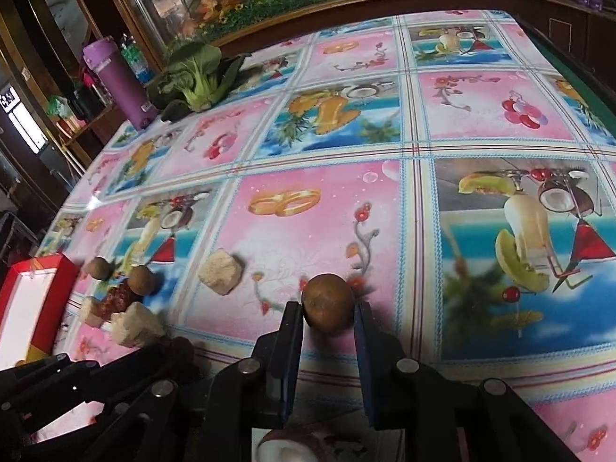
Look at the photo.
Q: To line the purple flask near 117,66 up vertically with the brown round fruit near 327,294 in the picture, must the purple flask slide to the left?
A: No.
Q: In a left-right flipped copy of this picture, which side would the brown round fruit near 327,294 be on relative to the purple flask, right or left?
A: Left.
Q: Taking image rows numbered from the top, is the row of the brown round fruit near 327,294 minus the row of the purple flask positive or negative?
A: Positive.
